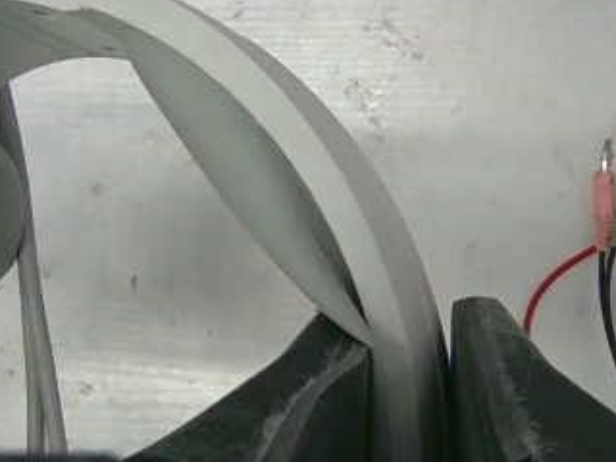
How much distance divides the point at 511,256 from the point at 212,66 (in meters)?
0.25

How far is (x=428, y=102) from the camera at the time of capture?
35.2 cm

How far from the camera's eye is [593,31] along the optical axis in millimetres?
339

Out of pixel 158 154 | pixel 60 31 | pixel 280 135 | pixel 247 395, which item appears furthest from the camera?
pixel 158 154

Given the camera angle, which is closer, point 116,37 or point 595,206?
point 116,37

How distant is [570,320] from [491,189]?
66 millimetres

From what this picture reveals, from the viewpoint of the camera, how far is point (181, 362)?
0.38 meters

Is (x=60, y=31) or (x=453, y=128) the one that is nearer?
(x=60, y=31)

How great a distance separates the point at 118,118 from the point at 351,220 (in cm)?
27.1

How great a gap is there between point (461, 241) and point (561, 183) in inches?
1.95

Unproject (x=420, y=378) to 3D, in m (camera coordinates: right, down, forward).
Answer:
(0.016, 0.020, 0.116)

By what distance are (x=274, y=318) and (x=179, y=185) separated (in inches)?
2.76

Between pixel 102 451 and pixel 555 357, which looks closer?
pixel 555 357

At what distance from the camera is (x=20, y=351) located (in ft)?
1.27

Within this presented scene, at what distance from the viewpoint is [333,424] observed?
0.285ft

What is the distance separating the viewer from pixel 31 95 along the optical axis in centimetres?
37.7

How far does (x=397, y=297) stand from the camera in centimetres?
11.6

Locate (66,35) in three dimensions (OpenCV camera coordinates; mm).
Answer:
(-41, -34, 151)

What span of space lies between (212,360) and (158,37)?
0.26 meters

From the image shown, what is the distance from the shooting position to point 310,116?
0.417 feet

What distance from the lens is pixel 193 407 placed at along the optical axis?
1.245 feet

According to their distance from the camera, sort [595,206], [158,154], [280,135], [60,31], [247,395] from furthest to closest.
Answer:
[158,154]
[595,206]
[60,31]
[280,135]
[247,395]

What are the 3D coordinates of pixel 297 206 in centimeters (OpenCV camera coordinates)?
(-0.1, -0.4, 12.9)
